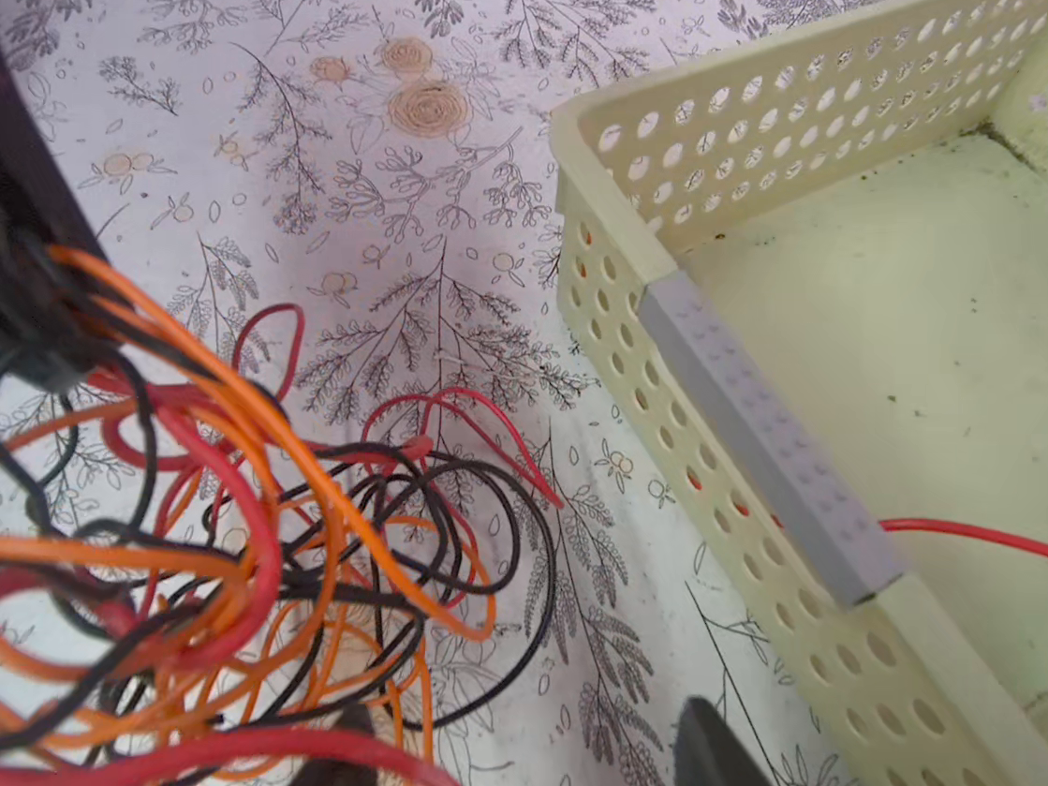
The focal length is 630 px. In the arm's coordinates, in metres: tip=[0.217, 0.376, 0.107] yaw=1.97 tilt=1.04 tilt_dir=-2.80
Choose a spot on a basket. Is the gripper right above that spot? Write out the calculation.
Basket: at (828, 234)
Going straight down, the gripper lands at: (484, 776)
Error right in the image ≈ 0.146 m
Error up in the image ≈ 0.195 m
Image right, in the arm's axes = (cos(yaw), sin(yaw)) = (cos(1.97), sin(1.97)) = (-0.389, 0.921)
Image up, in the arm's axes = (-sin(yaw), cos(yaw)) = (-0.921, -0.389)
Move = error right · image right + error up · image up = 0.146 · (-0.389, 0.921) + 0.195 · (-0.921, -0.389) = (-0.236, 0.059) m
New position = tip + move = (0.217, 0.376) + (-0.236, 0.059) = (-0.019, 0.435) m
Length of the move = √((-0.236)² + 0.059²) = 0.243 m
Lined up (within 0.02 m)? 0.243 ≥ 0.02, so no
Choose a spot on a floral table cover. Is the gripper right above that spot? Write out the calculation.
Floral table cover: at (297, 47)
Going straight down, the gripper lands at: (484, 776)
Error right in the image ≈ -0.106 m
Error up in the image ≈ 0.302 m
Image right, in the arm's axes = (cos(yaw), sin(yaw)) = (cos(1.97), sin(1.97)) = (-0.389, 0.921)
Image up, in the arm's axes = (-sin(yaw), cos(yaw)) = (-0.921, -0.389)
Move = error right · image right + error up · image up = -0.106 · (-0.389, 0.921) + 0.302 · (-0.921, -0.389) = (-0.237, -0.215) m
New position = tip + move = (0.217, 0.376) + (-0.237, -0.215) = (-0.020, 0.161) m
Length of the move = √((-0.237)² + (-0.215)²) = 0.320 m
Lined up (within 0.02 m)? 0.320 ≥ 0.02, so no
